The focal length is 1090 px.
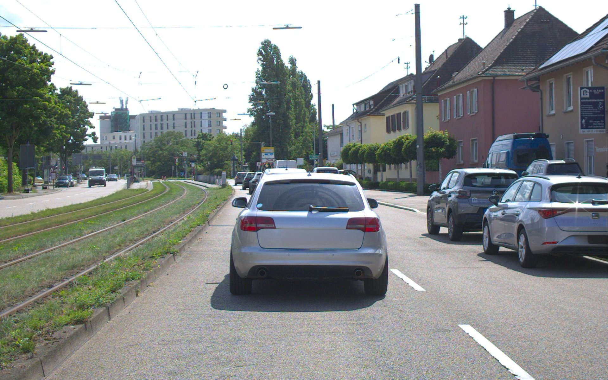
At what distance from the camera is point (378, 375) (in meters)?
8.09

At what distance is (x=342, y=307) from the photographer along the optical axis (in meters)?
12.0

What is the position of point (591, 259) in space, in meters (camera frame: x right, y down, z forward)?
(5.05, 1.27, 18.91)

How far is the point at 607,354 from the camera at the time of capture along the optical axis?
922 centimetres

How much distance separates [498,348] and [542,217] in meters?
7.64

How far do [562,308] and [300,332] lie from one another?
3.54m

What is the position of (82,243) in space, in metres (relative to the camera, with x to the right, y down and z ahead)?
(-4.32, 1.13, 21.39)

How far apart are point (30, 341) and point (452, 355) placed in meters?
3.43

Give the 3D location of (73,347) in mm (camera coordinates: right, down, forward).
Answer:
(-1816, 1279, 8629)

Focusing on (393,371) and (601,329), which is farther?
(601,329)

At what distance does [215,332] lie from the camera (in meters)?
10.1

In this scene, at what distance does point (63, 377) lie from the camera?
7.93 meters

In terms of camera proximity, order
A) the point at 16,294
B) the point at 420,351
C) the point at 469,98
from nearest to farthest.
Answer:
the point at 420,351
the point at 16,294
the point at 469,98

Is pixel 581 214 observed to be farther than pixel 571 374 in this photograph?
Yes

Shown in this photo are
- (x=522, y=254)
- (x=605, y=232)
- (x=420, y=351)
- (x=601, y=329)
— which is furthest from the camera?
(x=522, y=254)

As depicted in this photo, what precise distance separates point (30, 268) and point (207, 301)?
4.49 m

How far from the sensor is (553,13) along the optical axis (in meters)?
65.2

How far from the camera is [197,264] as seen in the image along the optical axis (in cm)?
1725

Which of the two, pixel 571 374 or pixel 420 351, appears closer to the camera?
pixel 571 374

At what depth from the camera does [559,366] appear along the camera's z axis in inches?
334

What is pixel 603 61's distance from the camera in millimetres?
40455

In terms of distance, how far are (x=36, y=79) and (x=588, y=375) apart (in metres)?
74.5

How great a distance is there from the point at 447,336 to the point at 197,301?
3498 mm
